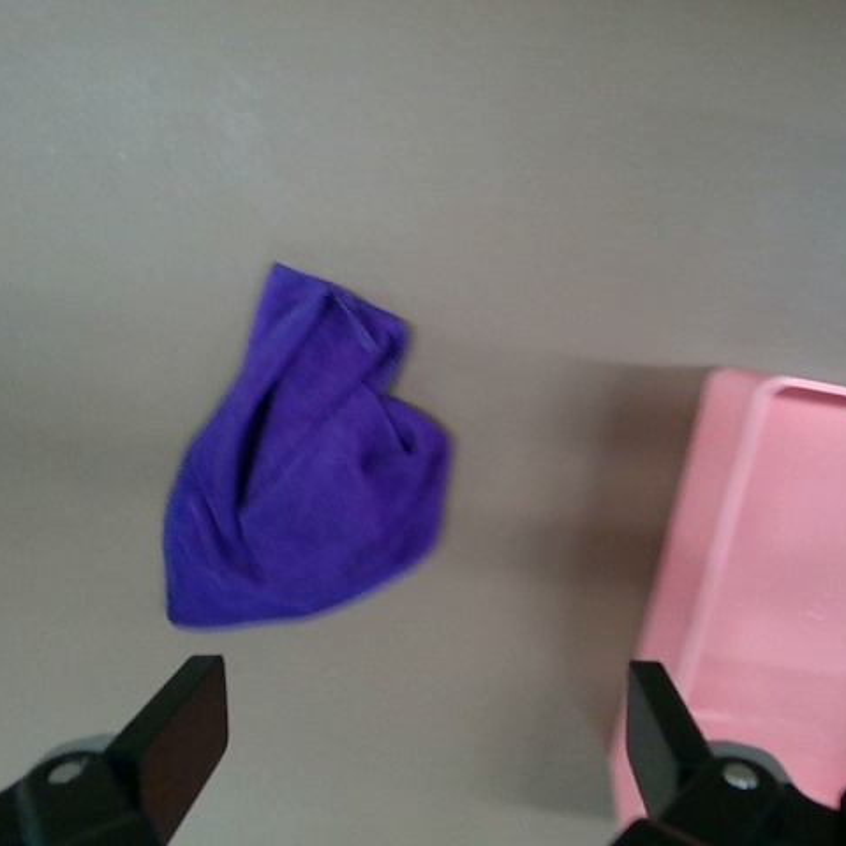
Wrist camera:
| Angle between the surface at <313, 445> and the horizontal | 7 degrees |
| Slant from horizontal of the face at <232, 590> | 21 degrees |
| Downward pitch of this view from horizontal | 76 degrees |
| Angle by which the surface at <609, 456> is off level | 0 degrees |
